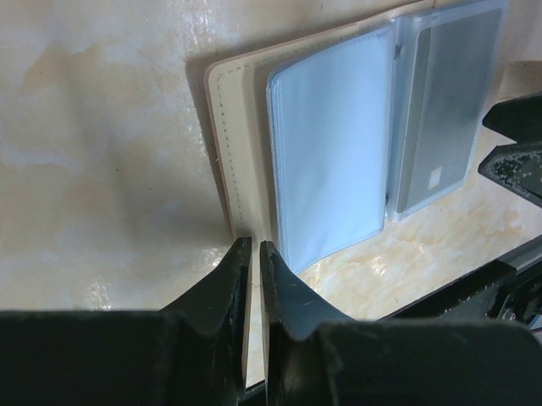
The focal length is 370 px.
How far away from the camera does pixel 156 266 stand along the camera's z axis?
13.6 cm

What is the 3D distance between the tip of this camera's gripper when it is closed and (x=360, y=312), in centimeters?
12.0

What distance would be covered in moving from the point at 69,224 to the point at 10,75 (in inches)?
1.80

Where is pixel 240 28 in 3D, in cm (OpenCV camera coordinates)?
(-0.9, -5.4, 11.3)

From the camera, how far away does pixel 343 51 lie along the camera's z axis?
0.13m

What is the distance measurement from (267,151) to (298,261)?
5.9 centimetres

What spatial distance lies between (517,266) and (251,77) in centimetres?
35.2

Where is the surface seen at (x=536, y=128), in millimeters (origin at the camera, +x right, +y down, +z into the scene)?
(124, -35, 176)

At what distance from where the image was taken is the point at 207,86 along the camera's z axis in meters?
0.11

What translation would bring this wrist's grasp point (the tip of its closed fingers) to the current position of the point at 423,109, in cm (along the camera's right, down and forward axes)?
(7.5, -6.1, 1.7)

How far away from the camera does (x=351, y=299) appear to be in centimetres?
22.4

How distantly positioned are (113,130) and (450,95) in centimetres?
14.9

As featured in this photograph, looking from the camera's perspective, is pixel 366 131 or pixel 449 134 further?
pixel 449 134

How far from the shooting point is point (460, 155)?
0.20m

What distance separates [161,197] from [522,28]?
19.9cm

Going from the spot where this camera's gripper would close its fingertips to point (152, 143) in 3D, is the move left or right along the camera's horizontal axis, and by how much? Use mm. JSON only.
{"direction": "left", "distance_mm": 30}

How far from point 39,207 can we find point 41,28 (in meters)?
0.05

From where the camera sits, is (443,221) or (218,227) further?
(443,221)

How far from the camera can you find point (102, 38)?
94 millimetres

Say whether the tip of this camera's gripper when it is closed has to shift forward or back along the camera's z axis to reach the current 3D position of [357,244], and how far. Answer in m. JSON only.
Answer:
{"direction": "forward", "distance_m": 0.052}

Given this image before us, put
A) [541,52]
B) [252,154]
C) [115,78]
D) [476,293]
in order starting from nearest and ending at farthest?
1. [115,78]
2. [252,154]
3. [541,52]
4. [476,293]

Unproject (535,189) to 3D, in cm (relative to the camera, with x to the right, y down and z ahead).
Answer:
(10.6, -0.5, 15.0)

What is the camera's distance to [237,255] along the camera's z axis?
120 millimetres

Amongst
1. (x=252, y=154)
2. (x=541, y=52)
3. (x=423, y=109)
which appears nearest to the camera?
(x=252, y=154)

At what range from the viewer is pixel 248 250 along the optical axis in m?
0.13

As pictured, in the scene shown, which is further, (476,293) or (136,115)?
(476,293)

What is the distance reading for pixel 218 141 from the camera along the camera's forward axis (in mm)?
124
